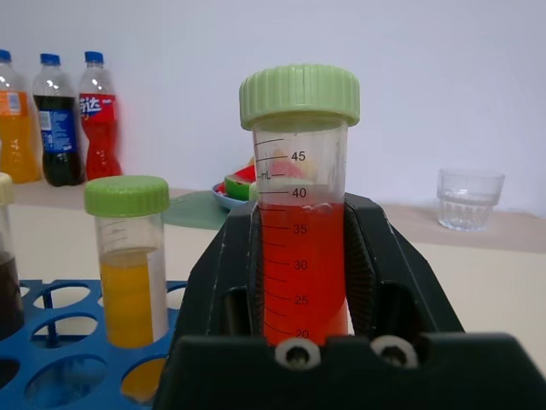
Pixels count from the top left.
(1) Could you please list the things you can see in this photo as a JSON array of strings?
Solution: ["tube of red liquid with a green cap", "tube of orange liquid with a green cap", "partly visible tube of dark liquid", "blue tube rack", "black gripper", "three soft drink bottles with blue caps", "bowl with colourful items", "clear drinking glass", "table", "wall"]
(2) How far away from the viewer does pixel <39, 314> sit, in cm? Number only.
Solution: 17.5
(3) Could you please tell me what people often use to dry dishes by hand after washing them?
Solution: A tea towel
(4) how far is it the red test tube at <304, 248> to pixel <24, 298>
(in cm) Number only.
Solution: 17.9
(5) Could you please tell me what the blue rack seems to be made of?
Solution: Plastic, it seems
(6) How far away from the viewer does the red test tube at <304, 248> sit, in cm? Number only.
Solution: 9.0
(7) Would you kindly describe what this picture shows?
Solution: A black gripper holds a green-capped tube of red liquid above a table, with a blue rack of other tubes to the left and drink bottles, a bowl and a clear glass in the background.
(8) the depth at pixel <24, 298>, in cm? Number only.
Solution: 18.5
